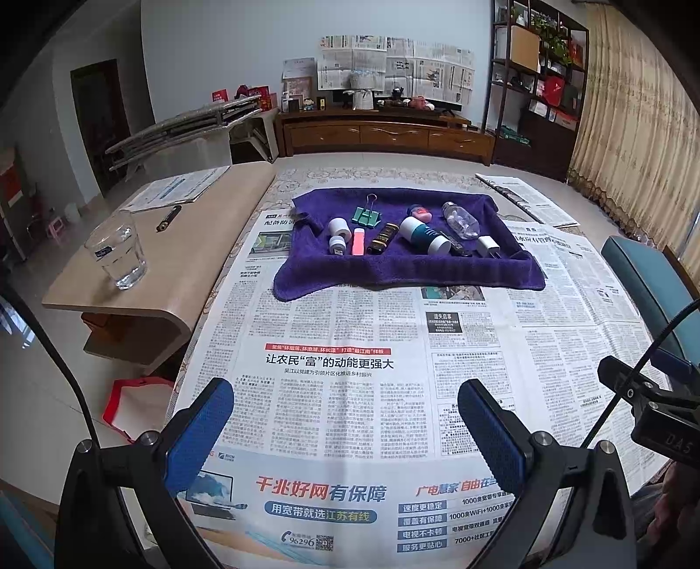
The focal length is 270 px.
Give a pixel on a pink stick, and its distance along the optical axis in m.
(358,242), 0.383 meters
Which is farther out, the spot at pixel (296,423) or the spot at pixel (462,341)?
spot at pixel (462,341)
